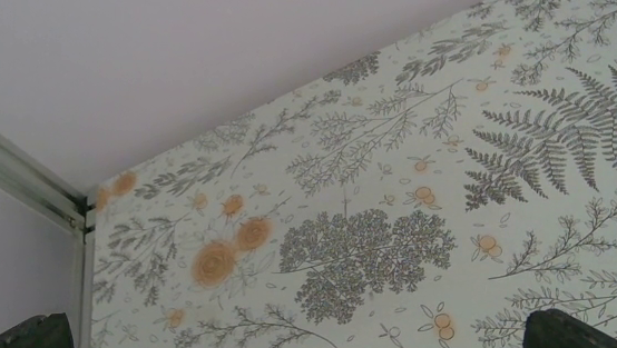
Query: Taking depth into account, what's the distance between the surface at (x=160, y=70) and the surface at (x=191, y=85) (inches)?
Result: 1.3 in
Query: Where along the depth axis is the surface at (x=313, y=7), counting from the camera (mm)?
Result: 437 mm
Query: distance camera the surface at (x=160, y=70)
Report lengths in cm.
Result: 44.4 cm
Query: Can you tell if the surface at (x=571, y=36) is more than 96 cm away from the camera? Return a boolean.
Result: false
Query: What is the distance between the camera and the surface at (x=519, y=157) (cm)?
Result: 35.4 cm
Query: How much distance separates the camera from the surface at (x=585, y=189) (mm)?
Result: 325 mm
